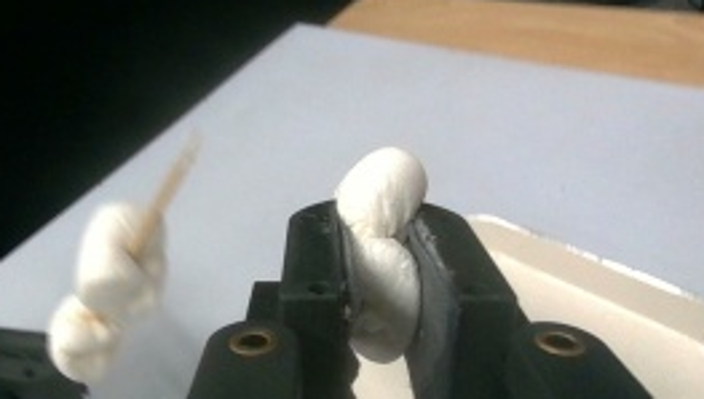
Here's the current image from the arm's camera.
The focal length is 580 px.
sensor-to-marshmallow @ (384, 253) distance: 0.098 m
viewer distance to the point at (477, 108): 0.384 m
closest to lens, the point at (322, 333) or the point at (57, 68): The point at (322, 333)
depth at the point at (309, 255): 0.089 m
